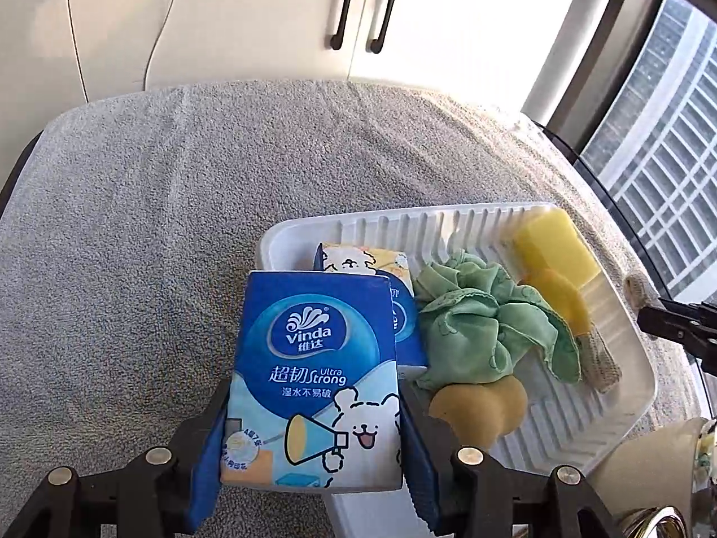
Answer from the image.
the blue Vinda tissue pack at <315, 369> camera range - 10.1 cm
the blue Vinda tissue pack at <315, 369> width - 4.9 cm
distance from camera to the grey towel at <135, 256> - 20.0 cm
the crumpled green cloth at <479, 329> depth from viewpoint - 15.4 cm
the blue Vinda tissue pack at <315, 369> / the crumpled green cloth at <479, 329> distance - 9.6 cm
